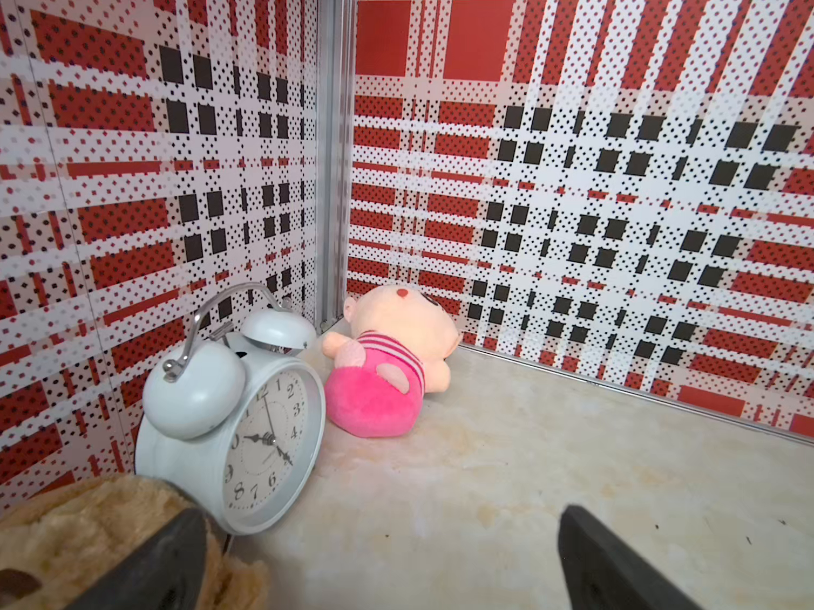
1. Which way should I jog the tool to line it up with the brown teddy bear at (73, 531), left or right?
left
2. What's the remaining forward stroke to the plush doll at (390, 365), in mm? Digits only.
193
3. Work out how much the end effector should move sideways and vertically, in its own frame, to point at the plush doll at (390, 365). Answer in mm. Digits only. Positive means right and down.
(10, 81)
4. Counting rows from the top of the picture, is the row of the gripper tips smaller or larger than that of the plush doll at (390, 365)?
larger
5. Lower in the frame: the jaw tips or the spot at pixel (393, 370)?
the jaw tips
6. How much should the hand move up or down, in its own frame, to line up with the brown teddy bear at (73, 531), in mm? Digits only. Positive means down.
44
